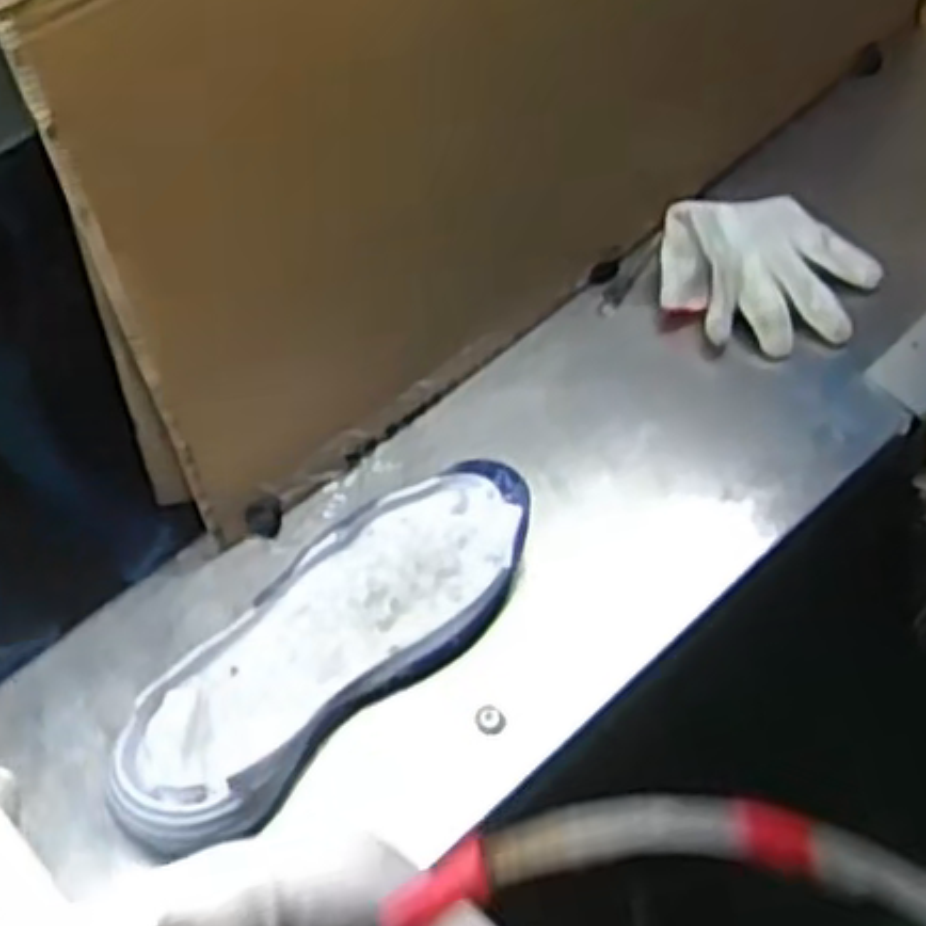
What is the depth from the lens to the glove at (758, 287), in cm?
90.1
